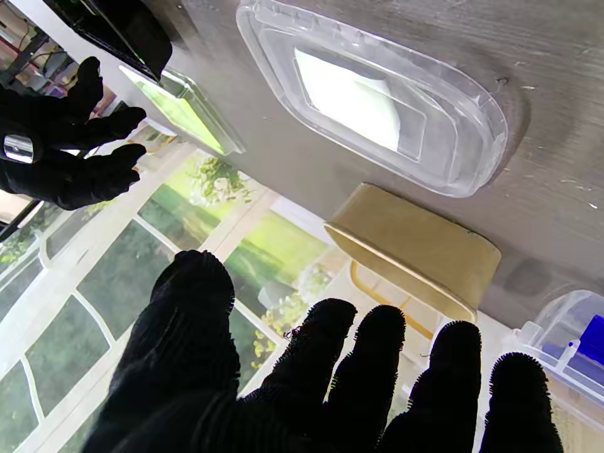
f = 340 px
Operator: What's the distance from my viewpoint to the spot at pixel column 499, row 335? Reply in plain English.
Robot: That's 43.6 cm.
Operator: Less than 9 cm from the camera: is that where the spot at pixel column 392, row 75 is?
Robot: nope
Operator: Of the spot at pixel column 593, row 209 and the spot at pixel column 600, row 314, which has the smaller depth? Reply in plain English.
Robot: Should be the spot at pixel column 593, row 209.
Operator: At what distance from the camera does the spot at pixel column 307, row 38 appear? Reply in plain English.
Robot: Depth: 20.3 cm.
